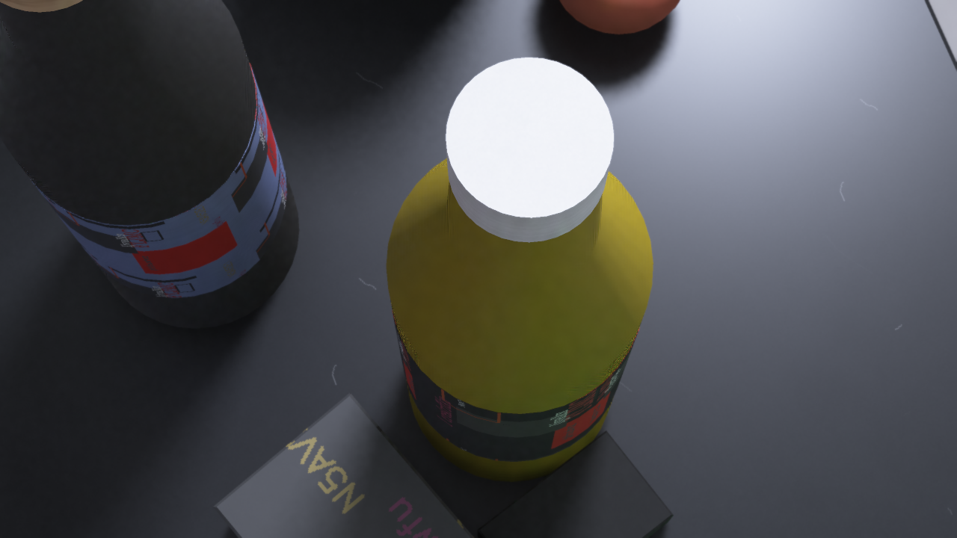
Of pixel (155,463) and the bottle at (519,274), which has the smaller depth?
(a) the bottle at (519,274) (b) pixel (155,463)
a
Now determine: pixel (600,282) or the block at (585,501), which is farther from the camera?
(a) the block at (585,501) (b) pixel (600,282)
a
In this picture, how far from the camera is pixel (365,460)?
(a) 284 mm (b) 529 mm (c) 984 mm
b
What distance separates pixel (497,82) from the camera?
(a) 352 mm (b) 824 mm (c) 538 mm (d) 230 mm
a
If I'm looking through this camera, how far away is pixel (546,372)?
(a) 425 mm (b) 88 mm (c) 193 mm
a
